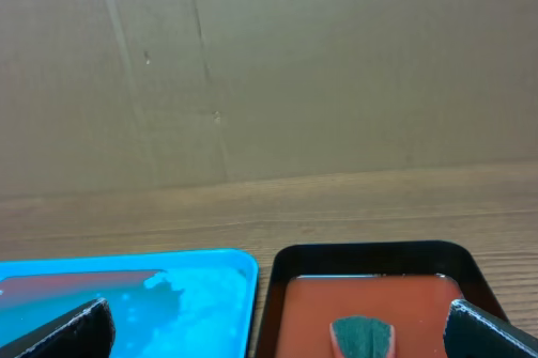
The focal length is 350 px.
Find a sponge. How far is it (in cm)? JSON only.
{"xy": [362, 336], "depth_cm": 27.0}
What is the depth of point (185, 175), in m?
0.66
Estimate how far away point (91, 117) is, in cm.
63.0
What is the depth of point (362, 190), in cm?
56.1
